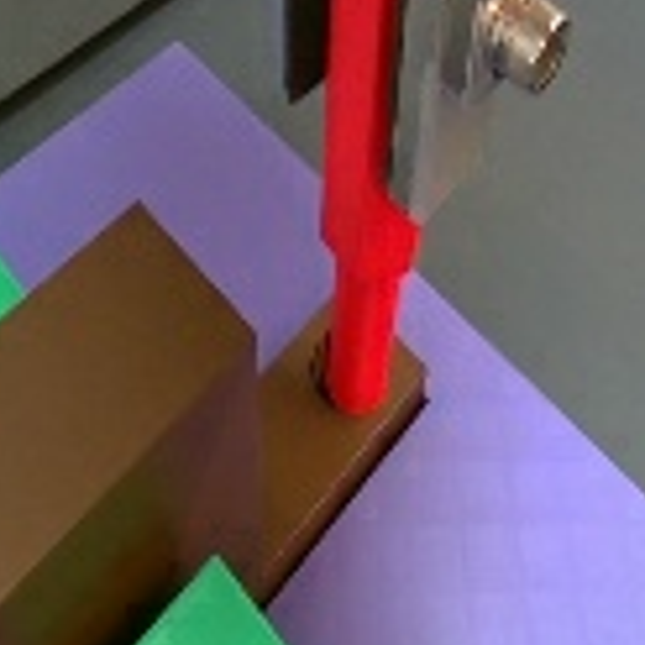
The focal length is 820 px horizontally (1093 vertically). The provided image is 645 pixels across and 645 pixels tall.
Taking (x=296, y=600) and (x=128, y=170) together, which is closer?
(x=296, y=600)

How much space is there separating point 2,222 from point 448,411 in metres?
0.14

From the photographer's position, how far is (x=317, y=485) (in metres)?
0.20

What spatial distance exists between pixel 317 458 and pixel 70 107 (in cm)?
19.8

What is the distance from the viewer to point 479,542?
0.20 metres

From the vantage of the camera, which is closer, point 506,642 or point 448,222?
point 506,642

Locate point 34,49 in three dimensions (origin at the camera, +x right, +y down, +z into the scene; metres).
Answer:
(-0.121, -0.086, 0.339)

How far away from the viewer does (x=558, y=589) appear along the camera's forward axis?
199mm

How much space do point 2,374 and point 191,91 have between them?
0.16 meters

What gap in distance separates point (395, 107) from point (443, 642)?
10.0 centimetres

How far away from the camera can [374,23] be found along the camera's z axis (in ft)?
0.41

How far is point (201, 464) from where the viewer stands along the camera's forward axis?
0.443 feet

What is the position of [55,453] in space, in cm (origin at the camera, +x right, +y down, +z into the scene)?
(-3.8, 1.4, 11.9)

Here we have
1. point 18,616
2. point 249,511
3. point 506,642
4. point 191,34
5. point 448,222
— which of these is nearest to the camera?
point 18,616

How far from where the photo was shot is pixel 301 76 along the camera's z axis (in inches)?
5.90

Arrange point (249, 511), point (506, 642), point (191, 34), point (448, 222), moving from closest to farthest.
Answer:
point (249, 511), point (506, 642), point (448, 222), point (191, 34)

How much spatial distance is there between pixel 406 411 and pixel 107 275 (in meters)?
0.10

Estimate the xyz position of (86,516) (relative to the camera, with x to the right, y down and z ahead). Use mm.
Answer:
(-33, 20, 115)

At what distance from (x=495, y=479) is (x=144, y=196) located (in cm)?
12.1

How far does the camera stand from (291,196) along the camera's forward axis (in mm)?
252

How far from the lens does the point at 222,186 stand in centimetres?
25.2

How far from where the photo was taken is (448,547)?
20.2cm
